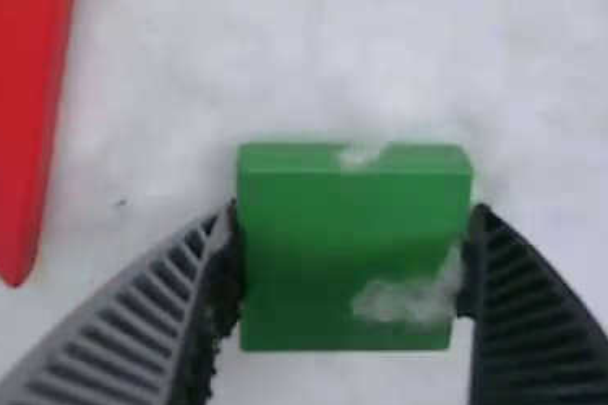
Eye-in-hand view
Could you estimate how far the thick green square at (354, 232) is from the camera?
About 0.108 meters.
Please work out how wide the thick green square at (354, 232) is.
About 0.032 meters, judging by the image.
